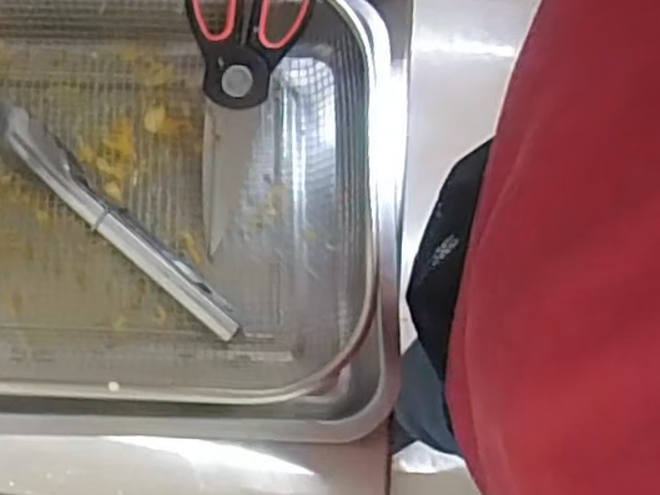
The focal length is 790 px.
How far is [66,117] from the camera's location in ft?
1.735

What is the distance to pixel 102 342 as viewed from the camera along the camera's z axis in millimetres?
487

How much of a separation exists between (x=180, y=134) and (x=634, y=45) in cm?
35.7

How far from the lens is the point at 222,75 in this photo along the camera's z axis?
1.624ft

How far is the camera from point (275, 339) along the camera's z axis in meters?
0.514

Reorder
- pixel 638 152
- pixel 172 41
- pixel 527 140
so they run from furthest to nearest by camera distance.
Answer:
pixel 172 41 > pixel 527 140 > pixel 638 152

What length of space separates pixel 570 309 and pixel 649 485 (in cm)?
6.1

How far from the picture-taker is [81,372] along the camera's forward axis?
1.579 feet

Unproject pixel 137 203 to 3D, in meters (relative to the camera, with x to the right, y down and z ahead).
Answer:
(-0.129, -0.029, 0.511)

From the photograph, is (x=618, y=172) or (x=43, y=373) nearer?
(x=618, y=172)

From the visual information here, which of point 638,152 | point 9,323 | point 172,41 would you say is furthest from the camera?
point 172,41

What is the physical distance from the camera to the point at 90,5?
1.664 ft

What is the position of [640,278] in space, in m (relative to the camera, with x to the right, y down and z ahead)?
(0.083, 0.009, 0.243)

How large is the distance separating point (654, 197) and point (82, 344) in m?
0.359

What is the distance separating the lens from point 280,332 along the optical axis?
516 mm

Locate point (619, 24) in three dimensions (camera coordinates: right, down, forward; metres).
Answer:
(0.071, -0.057, 0.224)

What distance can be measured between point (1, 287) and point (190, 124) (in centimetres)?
16.7

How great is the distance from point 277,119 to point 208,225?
88mm

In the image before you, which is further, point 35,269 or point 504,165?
point 35,269

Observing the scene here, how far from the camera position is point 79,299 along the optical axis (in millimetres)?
499

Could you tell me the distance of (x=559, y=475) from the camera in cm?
28.5
